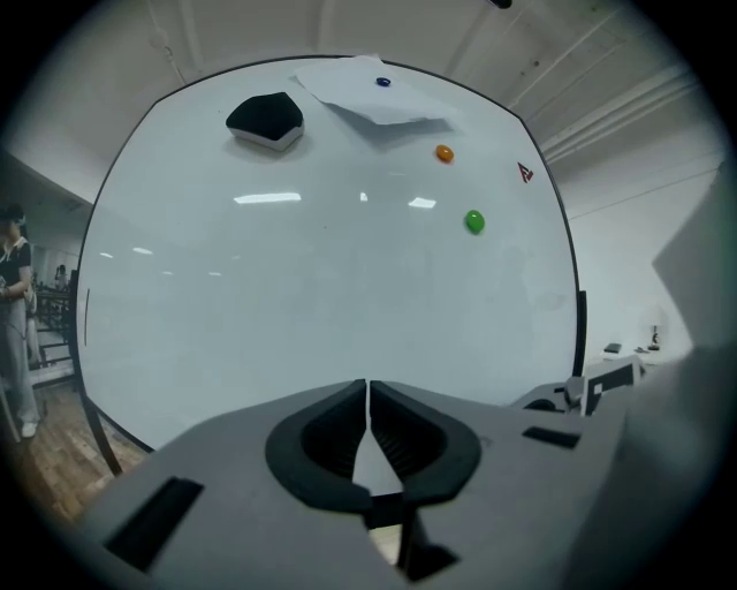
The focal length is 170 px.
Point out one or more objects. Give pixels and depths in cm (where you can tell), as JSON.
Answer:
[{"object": "paper sheet", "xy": [374, 99]}, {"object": "whiteboard", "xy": [310, 288], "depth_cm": 17.5}, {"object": "person", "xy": [13, 301]}]

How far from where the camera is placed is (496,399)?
0.201m

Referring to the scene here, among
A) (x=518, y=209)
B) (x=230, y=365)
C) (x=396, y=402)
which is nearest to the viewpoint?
(x=396, y=402)

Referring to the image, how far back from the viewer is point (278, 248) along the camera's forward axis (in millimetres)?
172

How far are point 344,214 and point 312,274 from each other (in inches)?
3.03

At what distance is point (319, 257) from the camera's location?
17.8 cm

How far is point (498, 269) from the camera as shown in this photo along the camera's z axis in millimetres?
213

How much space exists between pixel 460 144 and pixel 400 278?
27.4cm

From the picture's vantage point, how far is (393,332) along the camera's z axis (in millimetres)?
185

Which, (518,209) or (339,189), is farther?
(518,209)

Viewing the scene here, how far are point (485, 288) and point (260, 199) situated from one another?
0.304 metres

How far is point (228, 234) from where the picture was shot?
0.163 m

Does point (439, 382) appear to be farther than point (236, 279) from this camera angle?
Yes

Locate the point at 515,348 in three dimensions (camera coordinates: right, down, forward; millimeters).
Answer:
(222, 81, 211)

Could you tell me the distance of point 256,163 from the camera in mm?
172

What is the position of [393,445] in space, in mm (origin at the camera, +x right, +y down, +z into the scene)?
(14, 83, 78)

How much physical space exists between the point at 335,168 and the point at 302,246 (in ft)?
0.361

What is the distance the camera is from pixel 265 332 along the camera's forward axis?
0.540ft
